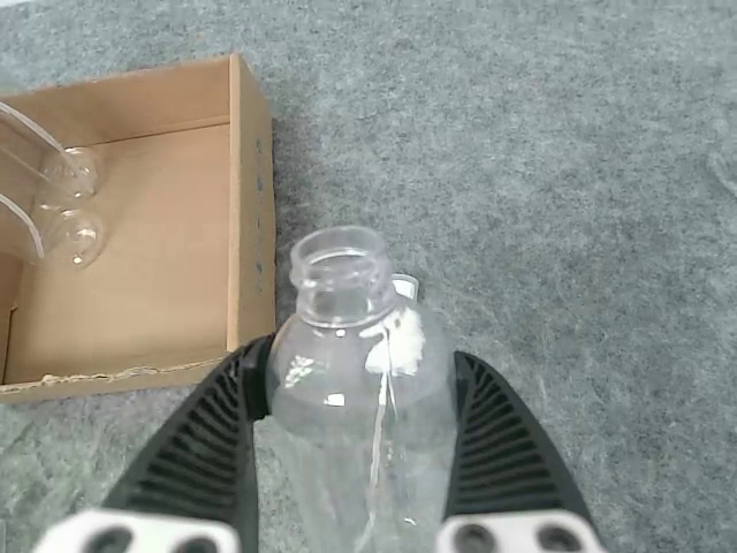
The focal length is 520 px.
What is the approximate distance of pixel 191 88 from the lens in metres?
0.297

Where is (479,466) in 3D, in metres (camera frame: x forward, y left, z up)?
(0.093, -0.018, -0.034)

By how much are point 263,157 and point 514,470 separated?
0.244 m

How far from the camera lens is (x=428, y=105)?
31.8 centimetres

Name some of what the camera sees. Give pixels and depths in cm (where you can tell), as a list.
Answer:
- box [251,207]: 25.8 cm
- clear bottle [347,334]

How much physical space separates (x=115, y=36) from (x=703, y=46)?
393 millimetres

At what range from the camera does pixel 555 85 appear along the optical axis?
1.020ft

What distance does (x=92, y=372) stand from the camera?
11.16 inches

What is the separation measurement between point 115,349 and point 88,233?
7.5 centimetres

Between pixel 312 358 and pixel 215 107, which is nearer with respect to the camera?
pixel 312 358

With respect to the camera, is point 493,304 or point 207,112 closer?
point 493,304

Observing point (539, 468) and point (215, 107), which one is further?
point (215, 107)

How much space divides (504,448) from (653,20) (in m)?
0.327

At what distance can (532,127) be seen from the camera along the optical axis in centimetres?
30.2

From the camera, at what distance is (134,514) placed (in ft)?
0.251

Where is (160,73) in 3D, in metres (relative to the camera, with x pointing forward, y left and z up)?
(0.285, 0.120, 0.112)

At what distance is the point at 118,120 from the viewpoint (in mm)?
318

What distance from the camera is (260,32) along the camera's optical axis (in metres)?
0.359
